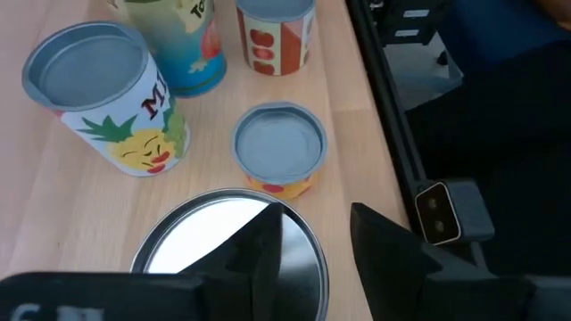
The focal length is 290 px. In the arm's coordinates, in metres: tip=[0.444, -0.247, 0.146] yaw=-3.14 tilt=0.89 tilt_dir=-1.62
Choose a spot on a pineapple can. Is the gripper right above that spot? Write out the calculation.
Pineapple can: pixel (92, 77)
Spot straight below the gripper: (293, 266)
Gap right in the picture: about -0.119 m
Gap up in the picture: about 0.083 m
Picture right, in the arm's axes = (cos(yaw), sin(yaw)) = (cos(-3.14), sin(-3.14)) = (-1.000, -0.002)
Picture up, in the arm's axes = (-sin(yaw), cos(yaw)) = (0.002, -1.000)
Move = gap right * picture right + gap up * picture up = -0.119 * (-1.000, -0.002) + 0.083 * (0.002, -1.000) = (0.119, -0.083) m
Goal = tip + move = (0.444, -0.247) + (0.119, -0.083) = (0.563, -0.330) m
Length of the move = sqrt(0.119^2 + (-0.083)^2) = 0.145 m
Lined up (within 0.02 m)? 0.145 >= 0.02, so no
